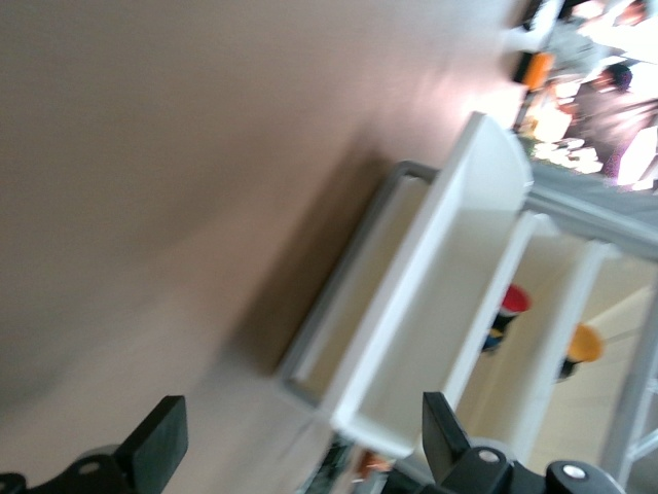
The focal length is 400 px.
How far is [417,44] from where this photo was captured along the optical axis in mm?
363

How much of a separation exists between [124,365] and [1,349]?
0.065 m

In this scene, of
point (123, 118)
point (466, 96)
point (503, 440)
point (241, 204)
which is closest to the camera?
point (123, 118)

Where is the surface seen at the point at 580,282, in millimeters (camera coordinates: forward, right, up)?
(366, 230, -29)

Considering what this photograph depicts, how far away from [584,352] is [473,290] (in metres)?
0.116

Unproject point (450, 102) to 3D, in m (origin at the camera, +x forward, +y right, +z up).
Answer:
(0.558, 0.167, 0.210)

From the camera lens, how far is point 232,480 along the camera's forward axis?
0.421 meters

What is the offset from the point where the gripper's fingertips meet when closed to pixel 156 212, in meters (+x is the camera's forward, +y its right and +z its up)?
(0.012, -0.068, 0.080)

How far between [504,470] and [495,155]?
0.335m

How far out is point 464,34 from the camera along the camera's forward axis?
1.575 ft

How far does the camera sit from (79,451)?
0.197 metres

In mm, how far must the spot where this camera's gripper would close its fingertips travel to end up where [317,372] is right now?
239

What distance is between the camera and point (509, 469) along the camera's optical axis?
3.92 inches

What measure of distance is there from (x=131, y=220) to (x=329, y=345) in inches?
10.63

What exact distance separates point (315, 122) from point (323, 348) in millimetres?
226

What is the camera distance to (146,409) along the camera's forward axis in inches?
9.10

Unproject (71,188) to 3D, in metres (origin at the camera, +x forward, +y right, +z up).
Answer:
(0.138, -0.091, 0.022)

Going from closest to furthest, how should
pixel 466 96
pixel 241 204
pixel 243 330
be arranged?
pixel 241 204 < pixel 243 330 < pixel 466 96

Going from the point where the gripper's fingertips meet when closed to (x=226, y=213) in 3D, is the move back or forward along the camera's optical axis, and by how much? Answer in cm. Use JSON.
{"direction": "forward", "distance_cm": 5.6}

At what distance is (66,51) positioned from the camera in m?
0.119

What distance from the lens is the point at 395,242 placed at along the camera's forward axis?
43.2 centimetres

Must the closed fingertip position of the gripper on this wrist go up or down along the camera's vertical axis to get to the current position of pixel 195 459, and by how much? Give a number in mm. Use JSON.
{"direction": "down", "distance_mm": 106}

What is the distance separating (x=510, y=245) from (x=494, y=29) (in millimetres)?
411

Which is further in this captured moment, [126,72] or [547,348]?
[547,348]

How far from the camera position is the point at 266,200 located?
251 mm

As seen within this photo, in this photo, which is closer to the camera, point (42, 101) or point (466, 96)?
point (42, 101)
